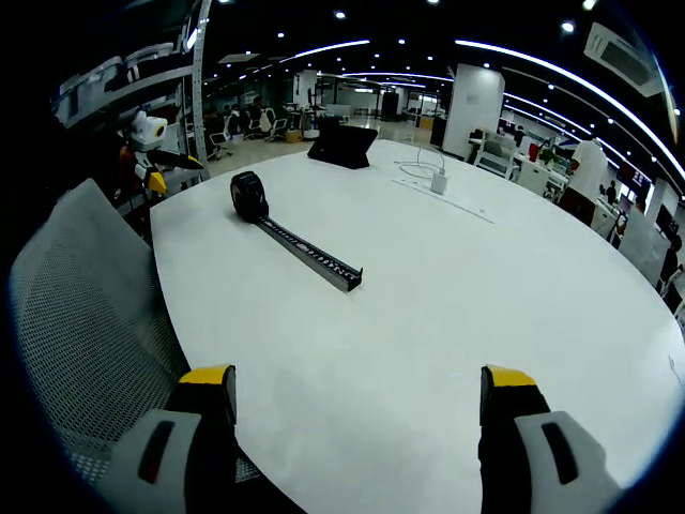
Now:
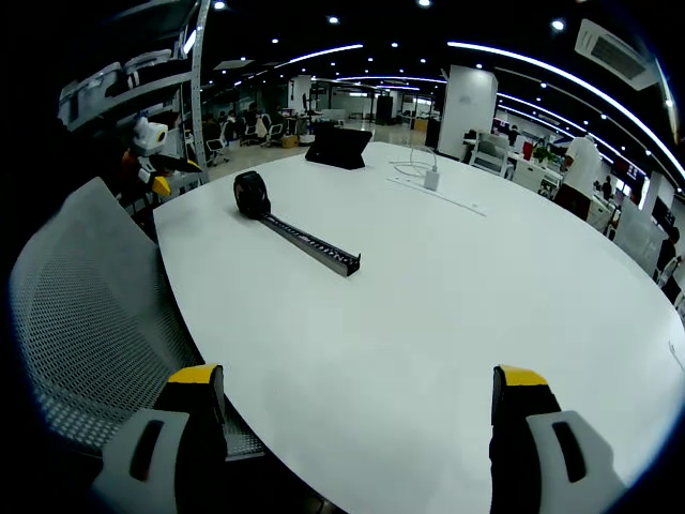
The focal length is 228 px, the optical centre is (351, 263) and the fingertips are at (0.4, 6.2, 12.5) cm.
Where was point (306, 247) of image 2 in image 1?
[305, 258]
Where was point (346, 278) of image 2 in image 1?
[347, 293]
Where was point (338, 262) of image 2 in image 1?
[339, 276]
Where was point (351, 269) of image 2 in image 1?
[352, 284]
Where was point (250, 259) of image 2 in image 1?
[245, 268]
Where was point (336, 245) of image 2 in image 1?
[337, 257]
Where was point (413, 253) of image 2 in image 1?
[418, 264]
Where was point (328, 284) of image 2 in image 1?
[327, 299]
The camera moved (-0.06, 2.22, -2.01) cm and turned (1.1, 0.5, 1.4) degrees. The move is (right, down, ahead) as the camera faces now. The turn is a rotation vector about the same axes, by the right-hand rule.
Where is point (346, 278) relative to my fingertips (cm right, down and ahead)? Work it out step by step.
Same point in image 1: (347, 293)
Lens distortion: small
With the camera's turn undone = (347, 293) rotated by (-1.1, -0.5, -1.4) degrees = (346, 298)
Parallax in y = 298 − 278 = 20 px
Pixels from centre = 298 − 263 = 35 px
Depth = (focal length × move down − pixels from centre × move ahead) ÷ parallax = (228 × 2.22 − 35 × (-2.01)) ÷ 20 = (506.16 − (-70.35)) ÷ 20 = 576.51 ÷ 20 = 28.8 cm
Right of the camera = (x − centre x) × depth ÷ focal length = (346 − 351) × 28.8 ÷ 228 = -0.6 cm
Down from the camera = (y − centre y) × depth ÷ focal length = (278 − 263) × 28.8 ÷ 228 = 1.9 cm
From the fingertips = (right, down, depth) − fingertips = (-0.6, 1.9, 28.8) − (0.4, 6.2, 12.5) = (-1.0, -4.3, 16.3) cm
Between the fingers? no
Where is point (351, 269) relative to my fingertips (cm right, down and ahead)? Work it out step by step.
Same point in image 1: (352, 284)
Lens distortion: small
With the camera's turn undone = (352, 284) rotated by (-1.1, -0.5, -1.4) degrees = (351, 288)
Parallax in y = 288 − 269 = 19 px
Pixels from centre = 288 − 263 = 25 px
Depth = (focal length × move down − pixels from centre × move ahead) ÷ parallax = (228 × 2.22 − 25 × (-2.01)) ÷ 19 = (506.16 − (-50.25)) ÷ 19 = 556.41 ÷ 19 = 29.3 cm
Right of the camera = (x − centre x) × depth ÷ focal length = (351 − 351) × 29.3 ÷ 228 = 0.0 cm
Down from the camera = (y − centre y) × depth ÷ focal length = (269 − 263) × 29.3 ÷ 228 = 0.8 cm
From the fingertips = (right, down, depth) − fingertips = (0.0, 0.8, 29.3) − (0.4, 6.2, 12.5) = (-0.4, -5.4, 16.8) cm
Between the fingers? no
